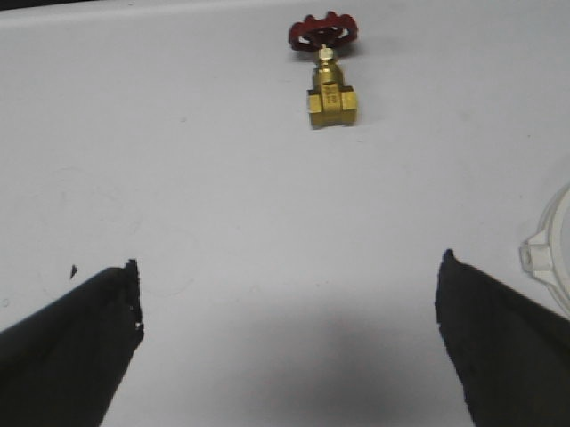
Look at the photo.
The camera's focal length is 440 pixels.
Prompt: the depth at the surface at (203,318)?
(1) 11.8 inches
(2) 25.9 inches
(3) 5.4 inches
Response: 1

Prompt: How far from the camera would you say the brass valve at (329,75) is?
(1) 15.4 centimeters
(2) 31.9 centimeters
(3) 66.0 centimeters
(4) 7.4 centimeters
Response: 2

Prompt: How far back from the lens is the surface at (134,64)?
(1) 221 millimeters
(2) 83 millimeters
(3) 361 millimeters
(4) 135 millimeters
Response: 3

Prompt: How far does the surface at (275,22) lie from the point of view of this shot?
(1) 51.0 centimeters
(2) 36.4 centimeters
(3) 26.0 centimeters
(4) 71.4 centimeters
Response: 2

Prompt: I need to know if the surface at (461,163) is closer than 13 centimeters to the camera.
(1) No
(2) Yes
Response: 1

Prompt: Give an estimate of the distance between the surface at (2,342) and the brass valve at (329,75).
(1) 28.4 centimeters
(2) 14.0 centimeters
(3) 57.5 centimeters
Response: 1

